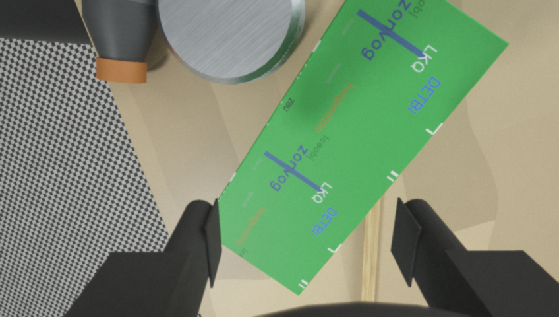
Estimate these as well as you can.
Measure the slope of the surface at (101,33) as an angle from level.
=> 21°.
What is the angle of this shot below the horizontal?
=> 72°.
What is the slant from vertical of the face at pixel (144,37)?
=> 14°.
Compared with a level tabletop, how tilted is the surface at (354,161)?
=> 0°.
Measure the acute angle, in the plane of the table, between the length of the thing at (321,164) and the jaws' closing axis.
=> 57°.
